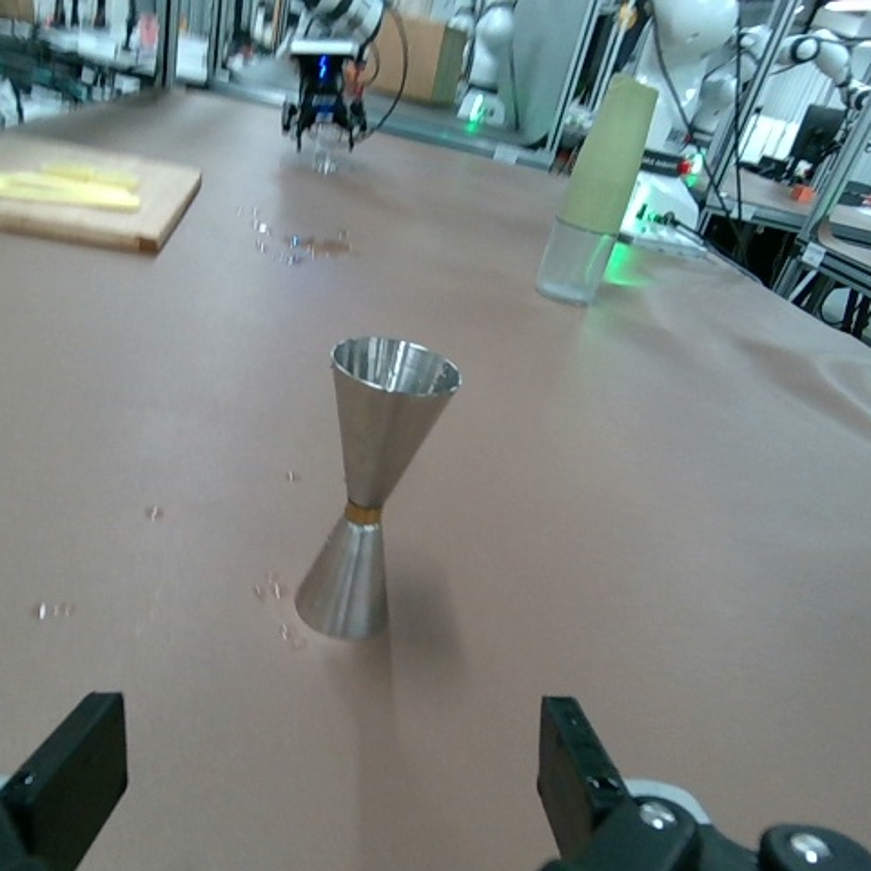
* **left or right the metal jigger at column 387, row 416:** right
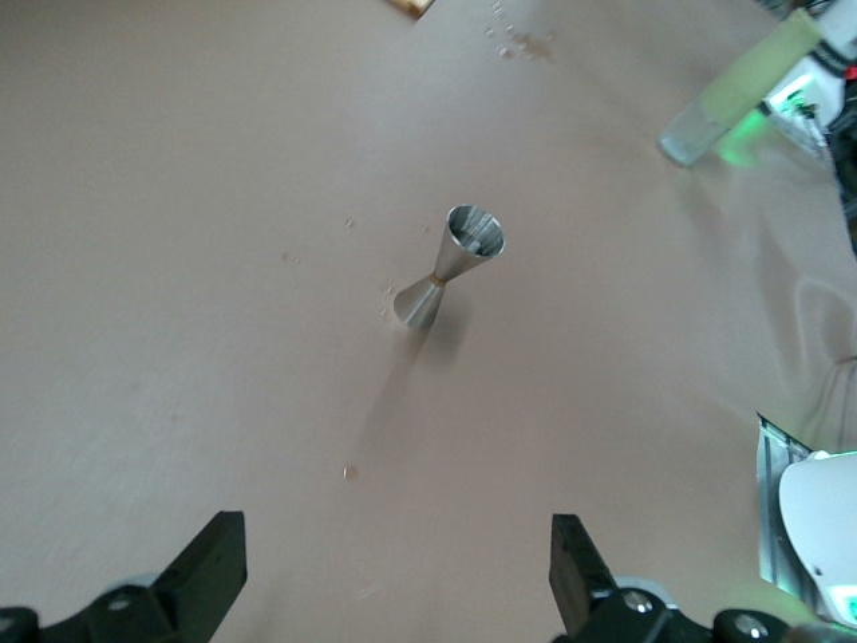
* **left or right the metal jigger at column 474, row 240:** right
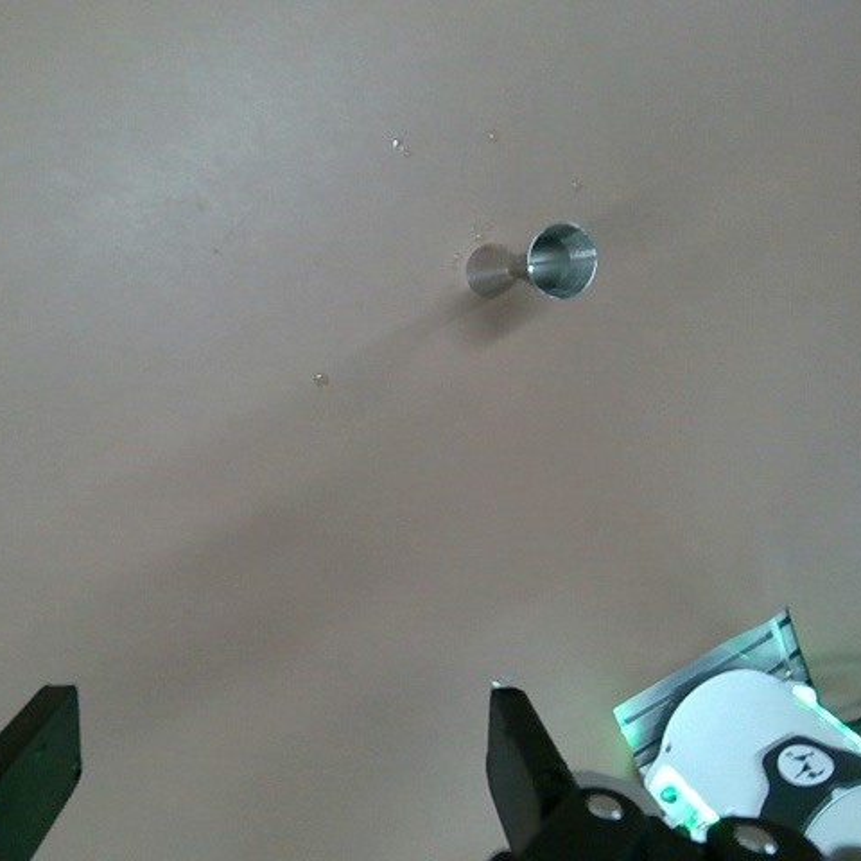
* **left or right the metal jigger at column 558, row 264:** right
